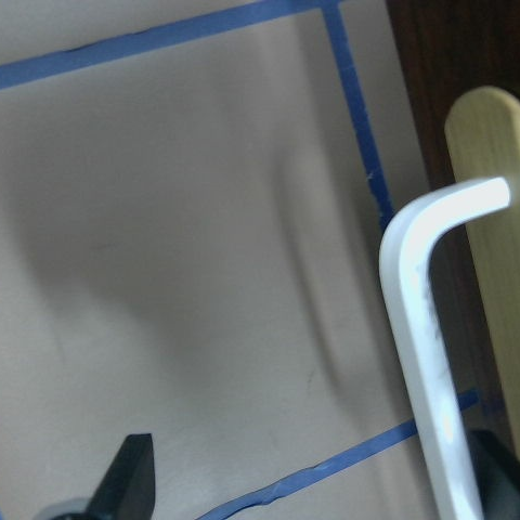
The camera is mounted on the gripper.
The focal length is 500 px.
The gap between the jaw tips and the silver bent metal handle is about 75 millimeters.
